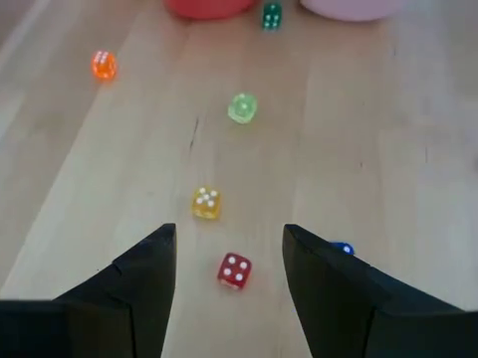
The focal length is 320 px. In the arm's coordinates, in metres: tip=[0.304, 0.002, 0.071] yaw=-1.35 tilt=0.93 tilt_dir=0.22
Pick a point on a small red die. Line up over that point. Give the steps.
Small red die: at (235, 269)
Spot straight below the gripper: (217, 290)
Gap right in the picture ≈ 0.009 m
Gap up in the picture ≈ 0.010 m
Picture right, in the arm's axes = (cos(yaw), sin(yaw)) = (cos(-1.35), sin(-1.35)) = (0.219, -0.976)
Picture up, in the arm's axes = (-sin(yaw), cos(yaw)) = (0.976, 0.219)
Move = gap right × picture right + gap up × picture up = 0.009 × (0.219, -0.976) + 0.010 × (0.976, 0.219) = (0.012, -0.007) m
New position = tip + move = (0.304, 0.002) + (0.012, -0.007) = (0.316, -0.005) m
Distance to move = √(0.012² + (-0.007)²) = 0.014 m
Lined up to begin with (within 0.02 m)? 0.014 < 0.02, so yes
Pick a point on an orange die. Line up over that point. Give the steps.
Orange die: at (105, 61)
Spot straight below the gripper: (217, 290)
Gap right in the picture ≈ -0.076 m
Gap up in the picture ≈ 0.153 m
Picture right, in the arm's axes = (cos(yaw), sin(yaw)) = (cos(-1.35), sin(-1.35)) = (0.219, -0.976)
Picture up, in the arm's axes = (-sin(yaw), cos(yaw)) = (0.976, 0.219)
Move = gap right × picture right + gap up × picture up = -0.076 × (0.219, -0.976) + 0.153 × (0.976, 0.219) = (0.133, 0.108) m
New position = tip + move = (0.304, 0.002) + (0.133, 0.108) = (0.437, 0.110) m
Distance to move = √(0.133² + 0.108²) = 0.171 m
Lined up to begin with (within 0.02 m)? 0.171 ≥ 0.02, so no
